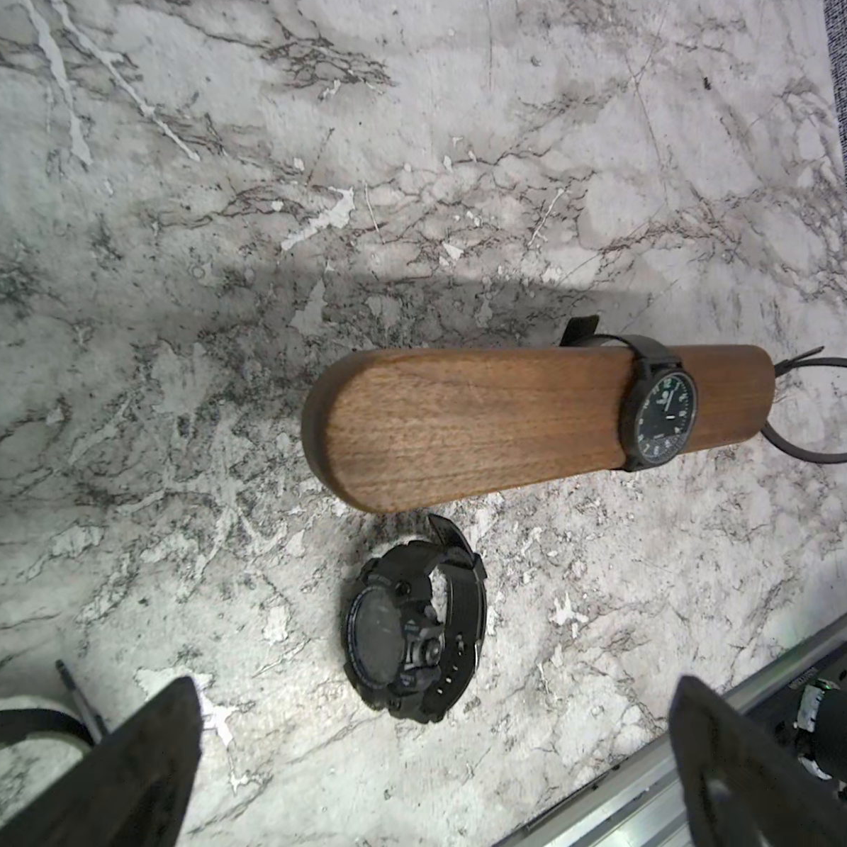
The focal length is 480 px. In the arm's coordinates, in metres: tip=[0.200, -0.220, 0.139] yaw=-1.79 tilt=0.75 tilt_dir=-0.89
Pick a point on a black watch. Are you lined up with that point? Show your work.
Black watch: pixel (409, 653)
Going straight down, the gripper lands at: (276, 582)
Offset right in the image ≈ 0.038 m
Offset up in the image ≈ -0.020 m
Image right, in the arm's axes = (cos(yaw), sin(yaw)) = (cos(-1.79), sin(-1.79)) = (-0.217, -0.976)
Image up, in the arm's axes = (-sin(yaw), cos(yaw)) = (0.976, -0.217)
Move = offset right × image right + offset up × image up = 0.038 × (-0.217, -0.976) + (-0.020) × (0.976, -0.217) = (-0.028, -0.033) m
Target = tip + move = (0.200, -0.220) + (-0.028, -0.033) = (0.172, -0.253) m
Length of the move = √((-0.028)² + (-0.033)²) = 0.043 m
Lined up (within 0.02 m)? 0.043 ≥ 0.02, so no
